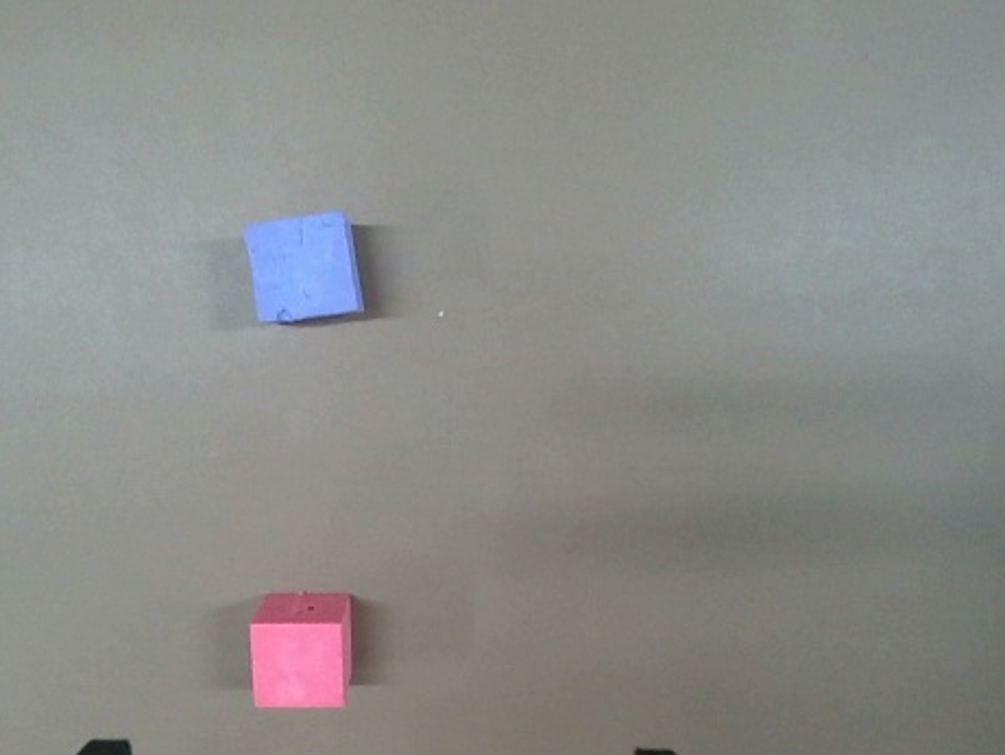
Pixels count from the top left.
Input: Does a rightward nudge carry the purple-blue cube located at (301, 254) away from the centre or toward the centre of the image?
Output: toward the centre
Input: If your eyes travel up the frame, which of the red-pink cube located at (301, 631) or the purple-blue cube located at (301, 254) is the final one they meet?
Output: the purple-blue cube
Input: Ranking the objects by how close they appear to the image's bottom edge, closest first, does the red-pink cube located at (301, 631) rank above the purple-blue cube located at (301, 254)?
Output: yes
